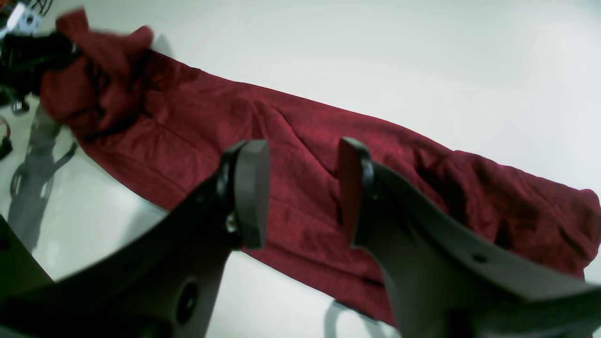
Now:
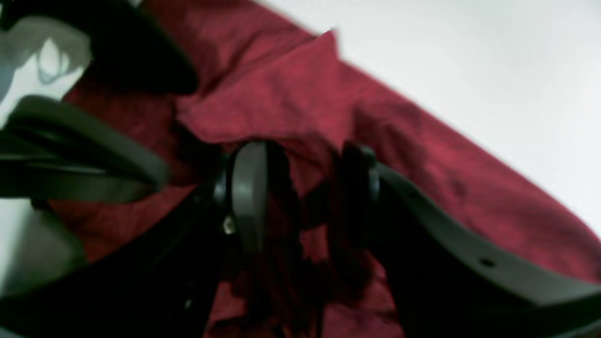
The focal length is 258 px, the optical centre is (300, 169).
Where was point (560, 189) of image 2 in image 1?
[394, 116]
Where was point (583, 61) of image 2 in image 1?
[384, 50]
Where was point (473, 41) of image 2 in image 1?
[324, 62]
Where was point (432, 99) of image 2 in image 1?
[312, 96]
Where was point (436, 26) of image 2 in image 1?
[304, 61]
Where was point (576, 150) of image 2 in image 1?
[396, 93]
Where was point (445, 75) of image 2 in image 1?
[315, 82]
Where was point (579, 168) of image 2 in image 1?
[401, 101]
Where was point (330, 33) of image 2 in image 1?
[246, 81]
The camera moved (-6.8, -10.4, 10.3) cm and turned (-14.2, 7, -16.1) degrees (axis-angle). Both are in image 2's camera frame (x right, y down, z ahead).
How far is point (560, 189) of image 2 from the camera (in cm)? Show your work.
Same point in image 1: (394, 116)
Lens distortion: small
Without the rotation = (394, 116) rotated by (14.2, -7, 16.1) degrees = (385, 75)
Shift in x = 385 - 560 = -175 px
Pixels from centre = 385 - 300 = 85 px
Depth = (focal length * move right - pixels from centre * move ahead) / shift = (258 * (-6.8) - 85 * 10.3) / (-175) = (-1754.4 - 875.5) / (-175) = -2629.9 / (-175) = 15.0 cm
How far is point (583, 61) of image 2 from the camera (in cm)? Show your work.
Same point in image 1: (384, 50)
Lens distortion: too large to triangulate
Depth by eye ≈ 14.9 cm
